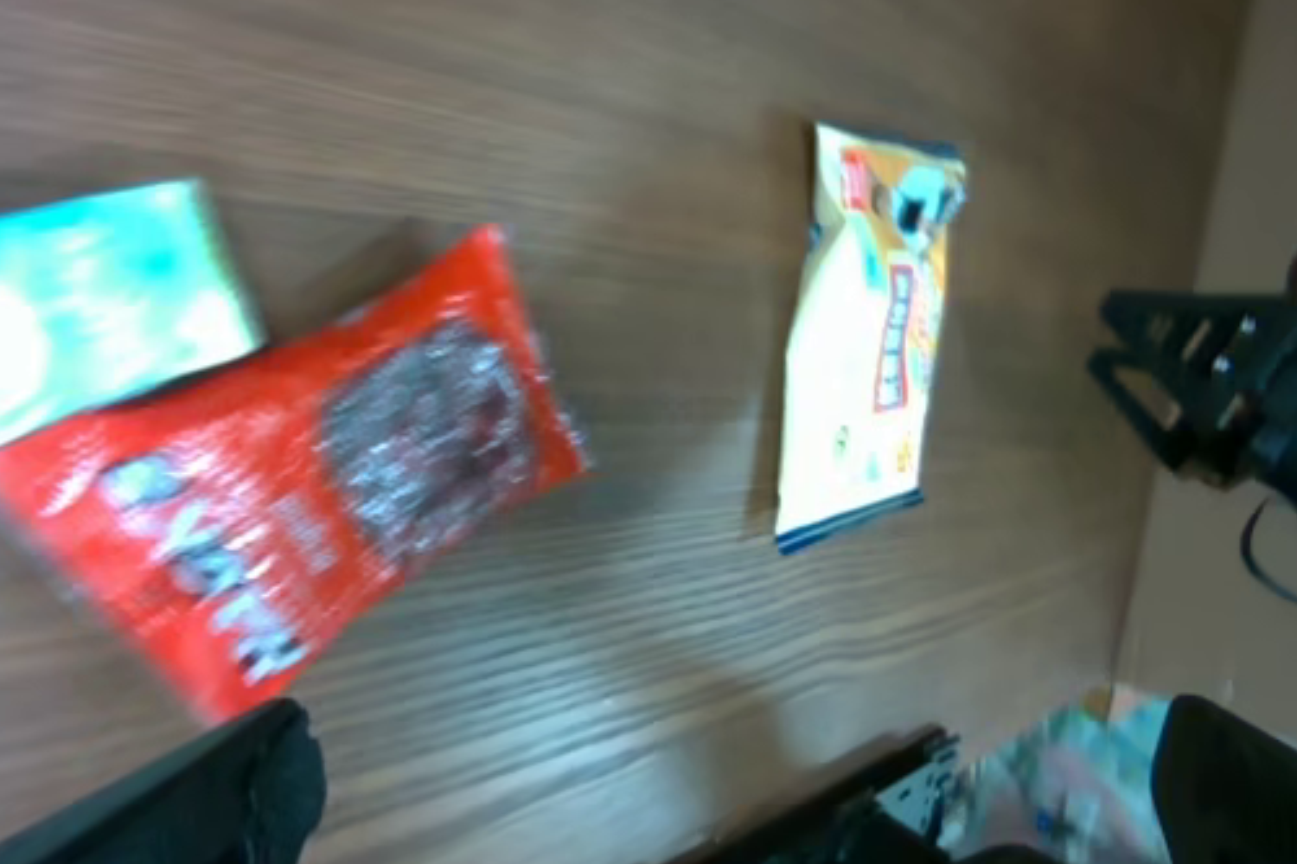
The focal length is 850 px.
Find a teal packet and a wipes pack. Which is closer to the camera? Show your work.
Teal packet: at (63, 312), depth ≈ 21.7 cm
Wipes pack: at (872, 338), depth ≈ 46.0 cm
Comparison: 21.7 < 46.0
Closer to the camera: teal packet
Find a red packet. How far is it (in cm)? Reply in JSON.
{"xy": [297, 517], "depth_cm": 26.1}
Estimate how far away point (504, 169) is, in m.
0.322
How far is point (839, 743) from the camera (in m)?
0.580
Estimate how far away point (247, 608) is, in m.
0.260
